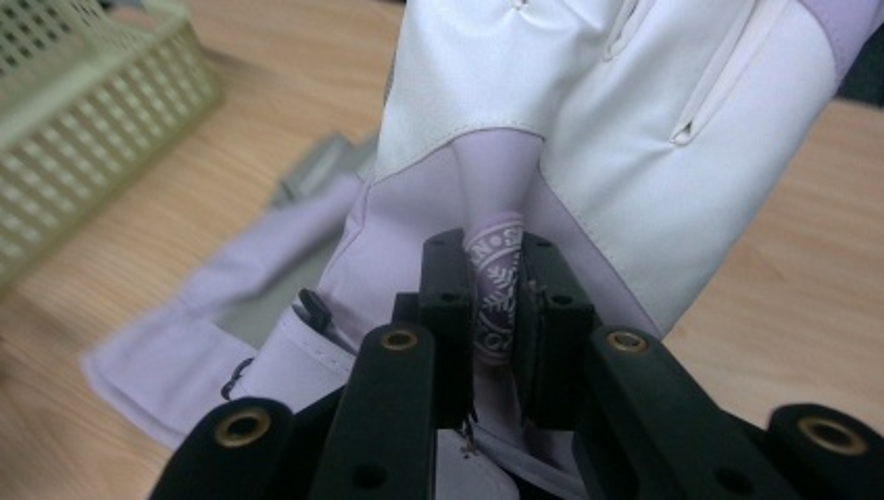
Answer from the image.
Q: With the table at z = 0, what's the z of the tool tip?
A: The fingertips are 16.7 cm off the table.
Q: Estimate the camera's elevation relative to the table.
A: The lens's height over the table is 26.6 cm.
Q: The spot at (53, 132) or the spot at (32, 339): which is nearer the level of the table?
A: The one that's lower is the spot at (32, 339).
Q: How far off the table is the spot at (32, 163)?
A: Relative to the table, the height of the spot at (32, 163) is 6.2 cm.
